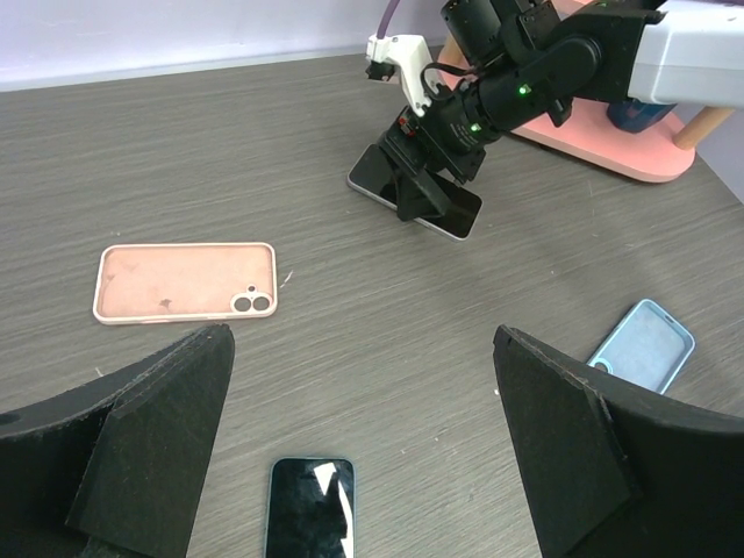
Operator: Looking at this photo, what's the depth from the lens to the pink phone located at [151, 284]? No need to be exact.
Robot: 44 centimeters
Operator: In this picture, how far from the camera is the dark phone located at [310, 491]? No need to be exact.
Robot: 37 centimeters
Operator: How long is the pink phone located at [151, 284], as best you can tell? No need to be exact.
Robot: 16 centimeters
